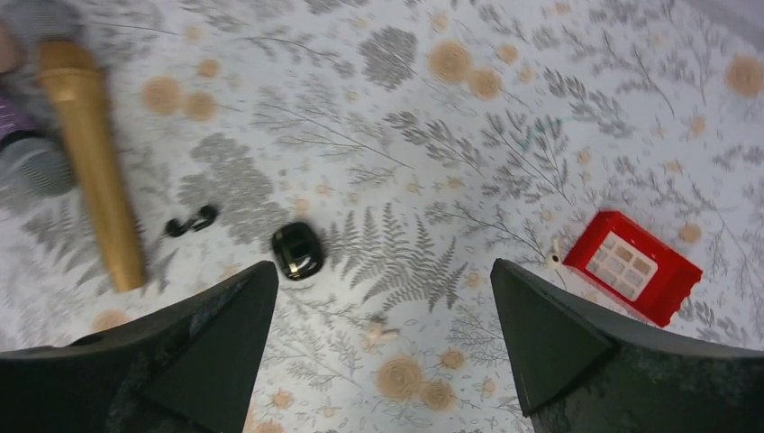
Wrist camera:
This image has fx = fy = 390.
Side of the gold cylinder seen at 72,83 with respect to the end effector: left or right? Left, judging by the image.
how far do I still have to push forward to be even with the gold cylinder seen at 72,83 Around 9in forward.
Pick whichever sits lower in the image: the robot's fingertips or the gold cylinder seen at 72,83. In the image, the robot's fingertips appear lower than the gold cylinder seen at 72,83.
